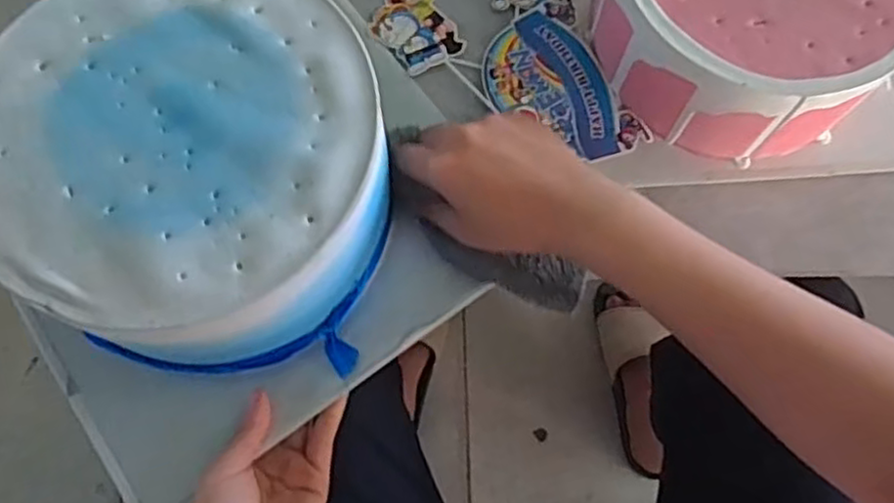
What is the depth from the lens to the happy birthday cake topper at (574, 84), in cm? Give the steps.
Edges: (514, 18), (631, 150)
Physical span across the line of sight ~ 11.4 cm
Span in pixels = sqrt((631 - 514)**2 + (150 - 18)**2) = 176 px
Focal length ~ 710 px
Depth = focal length * physical span / span in pixels = 710 * 11.4 / 176 = 46.0 cm
